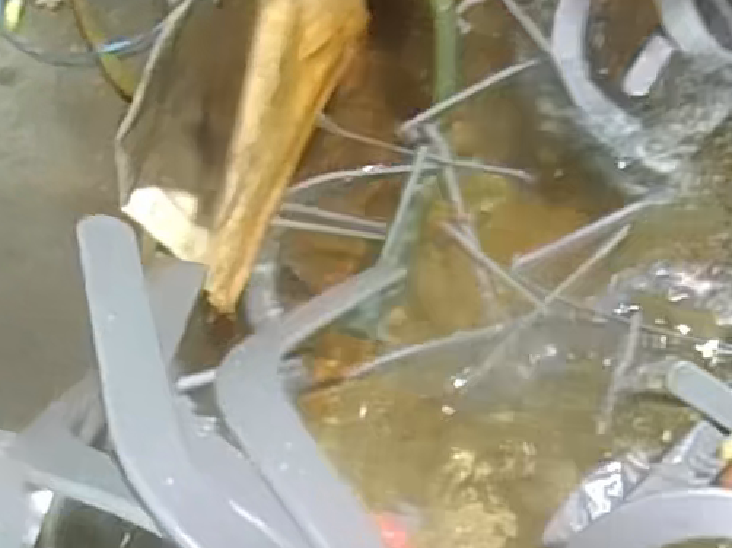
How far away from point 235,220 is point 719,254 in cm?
33.7

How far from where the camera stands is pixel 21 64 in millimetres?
997

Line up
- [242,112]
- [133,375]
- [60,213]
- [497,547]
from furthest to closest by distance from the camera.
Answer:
[60,213] → [242,112] → [497,547] → [133,375]

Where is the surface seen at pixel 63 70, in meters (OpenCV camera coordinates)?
(-0.321, -0.216, 1.005)

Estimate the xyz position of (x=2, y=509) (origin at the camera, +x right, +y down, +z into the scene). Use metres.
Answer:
(-0.155, 0.100, 0.402)

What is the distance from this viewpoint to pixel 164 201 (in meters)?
0.58

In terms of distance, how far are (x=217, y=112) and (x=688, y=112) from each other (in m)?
0.36

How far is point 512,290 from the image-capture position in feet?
2.10

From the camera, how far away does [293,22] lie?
27.00 inches

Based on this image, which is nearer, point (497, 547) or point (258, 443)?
point (258, 443)

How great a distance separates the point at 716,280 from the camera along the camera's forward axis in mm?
642

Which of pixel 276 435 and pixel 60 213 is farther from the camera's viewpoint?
pixel 60 213

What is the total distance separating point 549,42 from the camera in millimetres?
735

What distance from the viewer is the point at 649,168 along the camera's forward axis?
69.6cm

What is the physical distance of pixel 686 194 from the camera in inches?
26.69

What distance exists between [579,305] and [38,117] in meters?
0.62

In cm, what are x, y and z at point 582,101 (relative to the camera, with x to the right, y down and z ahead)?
(16.9, -13.5, 72.2)

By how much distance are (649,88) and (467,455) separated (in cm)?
32.9

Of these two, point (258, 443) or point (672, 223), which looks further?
point (672, 223)

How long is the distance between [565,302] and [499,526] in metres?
0.16

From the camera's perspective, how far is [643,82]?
716 mm

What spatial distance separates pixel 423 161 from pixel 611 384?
21.4 cm

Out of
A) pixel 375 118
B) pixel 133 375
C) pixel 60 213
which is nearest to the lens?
pixel 133 375
